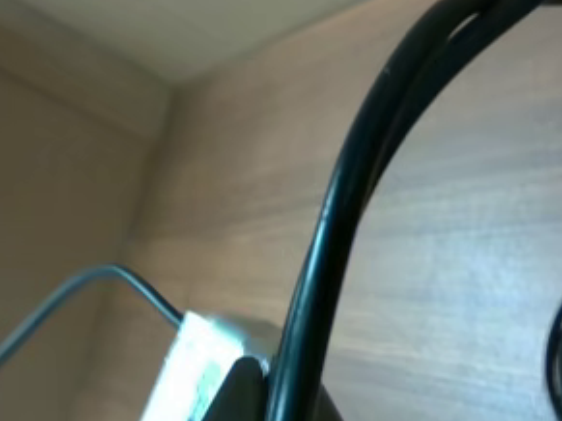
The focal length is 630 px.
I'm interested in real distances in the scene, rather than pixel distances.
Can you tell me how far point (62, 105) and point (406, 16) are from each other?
56.5cm

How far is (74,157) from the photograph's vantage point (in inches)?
37.57

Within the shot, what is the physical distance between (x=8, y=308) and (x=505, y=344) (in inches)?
28.22

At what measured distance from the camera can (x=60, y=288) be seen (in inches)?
36.63

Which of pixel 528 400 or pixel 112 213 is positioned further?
pixel 112 213

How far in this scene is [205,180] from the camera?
0.850 m

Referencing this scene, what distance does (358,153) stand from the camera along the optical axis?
87mm

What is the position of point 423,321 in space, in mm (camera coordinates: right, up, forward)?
(107, -82, 476)

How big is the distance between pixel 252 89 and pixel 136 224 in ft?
0.996

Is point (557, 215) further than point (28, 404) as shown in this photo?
No

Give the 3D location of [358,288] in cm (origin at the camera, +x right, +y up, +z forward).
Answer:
(6.6, -6.6, 54.5)

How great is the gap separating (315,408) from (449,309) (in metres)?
0.407

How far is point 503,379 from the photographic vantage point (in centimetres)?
41.1

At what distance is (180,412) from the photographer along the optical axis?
18.1 cm

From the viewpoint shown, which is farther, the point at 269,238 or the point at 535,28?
the point at 269,238

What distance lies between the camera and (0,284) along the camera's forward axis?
0.890m

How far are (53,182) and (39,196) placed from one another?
0.028 meters

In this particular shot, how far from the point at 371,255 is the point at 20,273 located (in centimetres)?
58.0

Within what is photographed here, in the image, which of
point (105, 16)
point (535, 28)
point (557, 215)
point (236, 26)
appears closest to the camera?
point (557, 215)

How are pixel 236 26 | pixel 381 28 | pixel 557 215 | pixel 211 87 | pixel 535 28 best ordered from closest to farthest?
pixel 557 215, pixel 535 28, pixel 381 28, pixel 236 26, pixel 211 87

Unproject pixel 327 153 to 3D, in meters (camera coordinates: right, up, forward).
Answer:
(0.048, 0.060, 0.650)

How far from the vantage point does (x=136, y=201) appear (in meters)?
1.000

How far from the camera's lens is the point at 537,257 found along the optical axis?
16.49 inches
